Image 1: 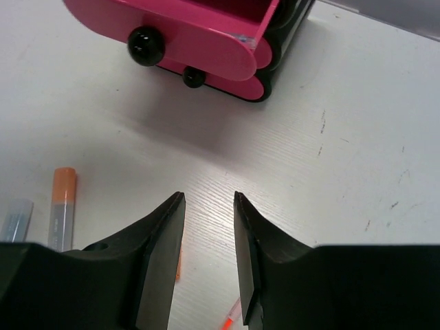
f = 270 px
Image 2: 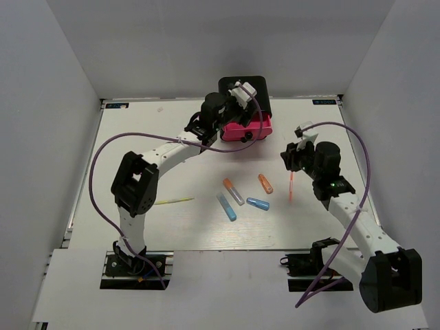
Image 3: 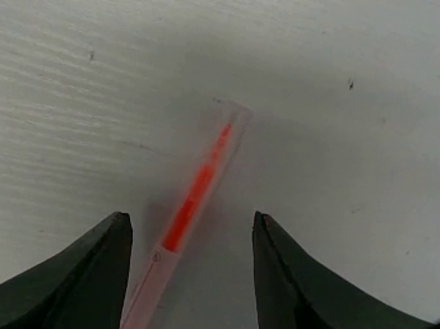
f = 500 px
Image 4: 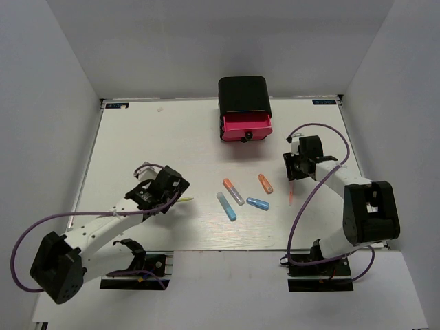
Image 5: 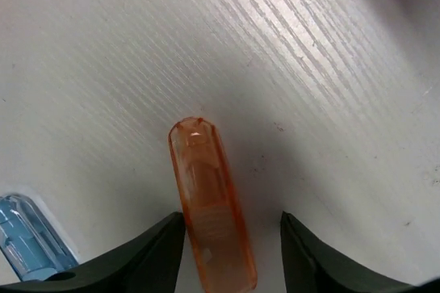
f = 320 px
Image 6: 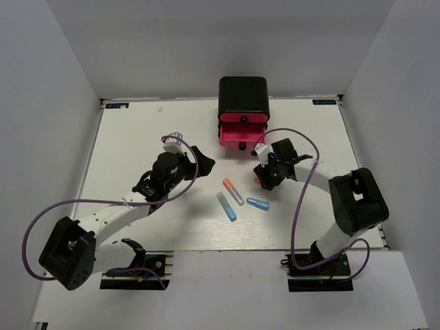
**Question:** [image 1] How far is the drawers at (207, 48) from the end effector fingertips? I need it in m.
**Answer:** 0.128m.

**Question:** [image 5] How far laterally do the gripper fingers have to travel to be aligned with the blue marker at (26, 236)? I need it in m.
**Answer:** Left by 0.095m.

